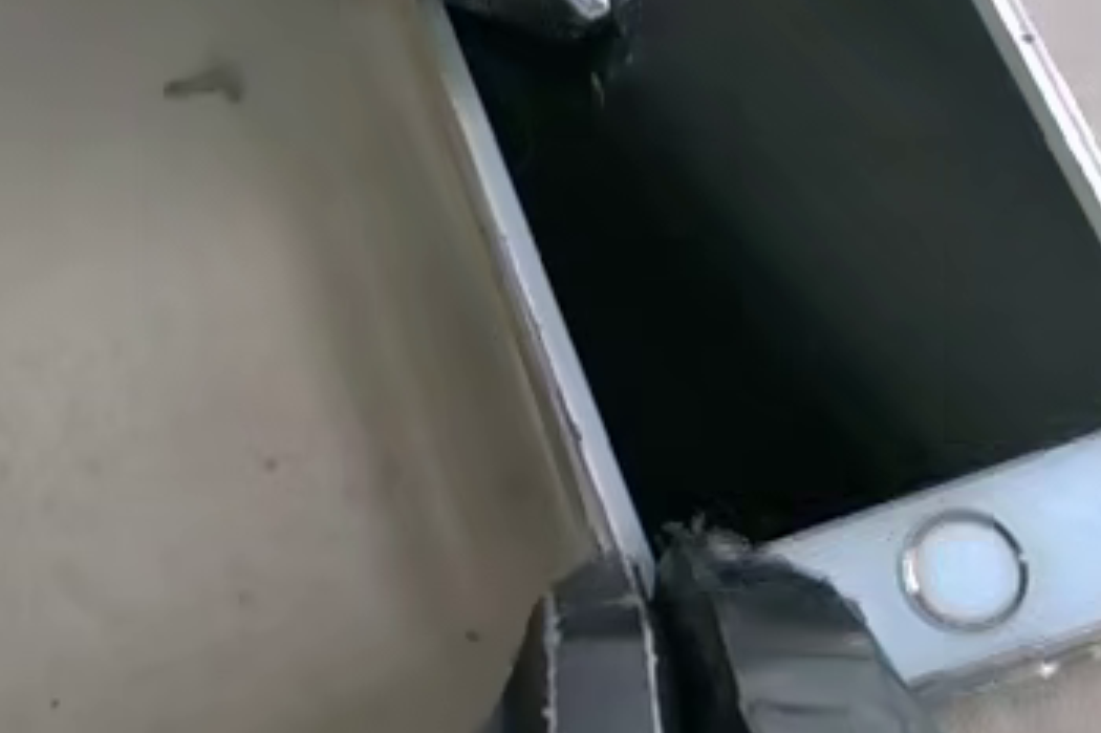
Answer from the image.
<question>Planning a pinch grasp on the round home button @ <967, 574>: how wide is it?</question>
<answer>0.010 m.</answer>
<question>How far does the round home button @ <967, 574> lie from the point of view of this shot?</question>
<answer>0.103 m.</answer>
